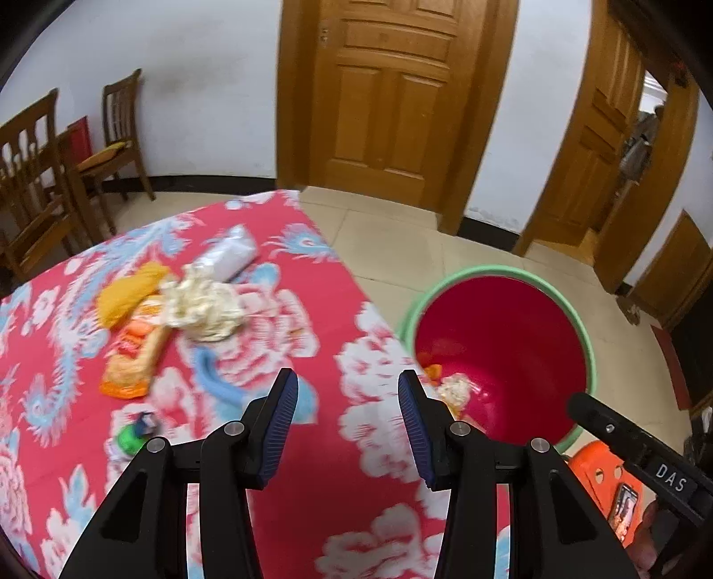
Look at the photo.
Measured from the camera, the spot at pixel column 274, row 342 is twenty-one centimetres away.
Looking at the spot at pixel column 169, row 106 and the spot at pixel column 479, row 480, what sits nearer the lens is the spot at pixel column 479, row 480.
The depth of the spot at pixel column 357, row 270 is one hundred ten centimetres.
Measured from the camera, the spot at pixel column 446, row 451 is seven centimetres away.
Checking the spot at pixel column 423, row 198 against the spot at pixel column 461, row 348, the farther from the camera turns out to be the spot at pixel column 423, row 198.
Between the spot at pixel column 479, row 480 and the spot at pixel column 169, row 106, the distance is one hundred eighty-six centimetres.
